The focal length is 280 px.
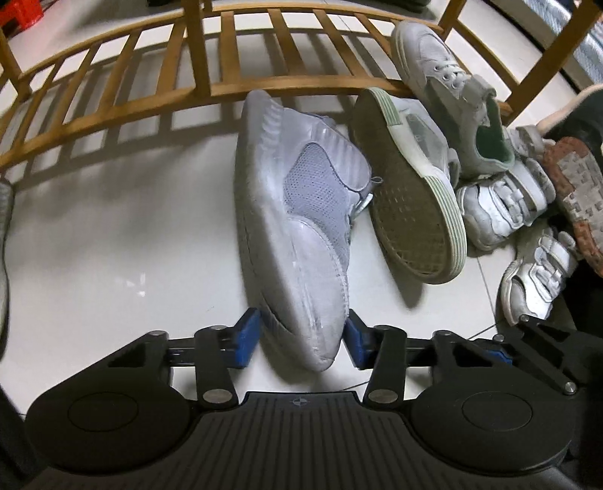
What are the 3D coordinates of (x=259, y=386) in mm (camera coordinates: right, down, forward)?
(-32, 105, 196)

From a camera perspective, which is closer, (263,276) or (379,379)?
(379,379)

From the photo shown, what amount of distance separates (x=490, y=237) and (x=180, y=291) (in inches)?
11.19

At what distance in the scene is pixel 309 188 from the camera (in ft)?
0.56

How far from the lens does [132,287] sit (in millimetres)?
205

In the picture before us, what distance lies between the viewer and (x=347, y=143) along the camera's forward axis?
191 mm

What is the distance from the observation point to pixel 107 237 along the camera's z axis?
0.706 feet

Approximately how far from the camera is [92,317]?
19.1cm

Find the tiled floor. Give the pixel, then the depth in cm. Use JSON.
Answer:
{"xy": [132, 226], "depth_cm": 22.2}

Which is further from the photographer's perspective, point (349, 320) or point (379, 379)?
point (349, 320)

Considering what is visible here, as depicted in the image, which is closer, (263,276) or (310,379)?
(263,276)

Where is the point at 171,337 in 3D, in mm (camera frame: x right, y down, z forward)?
(-101, 69, 198)

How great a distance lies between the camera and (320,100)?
29.8 cm

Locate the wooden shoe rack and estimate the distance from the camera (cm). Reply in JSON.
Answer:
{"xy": [123, 98], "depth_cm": 27.1}

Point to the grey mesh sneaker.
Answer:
(298, 226)

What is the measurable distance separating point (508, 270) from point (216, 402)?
1.044 ft

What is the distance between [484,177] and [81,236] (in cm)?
41.6

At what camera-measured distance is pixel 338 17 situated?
1.283 feet

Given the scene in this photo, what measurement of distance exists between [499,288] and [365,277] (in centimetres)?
16.3

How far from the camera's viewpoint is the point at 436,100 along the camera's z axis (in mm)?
234
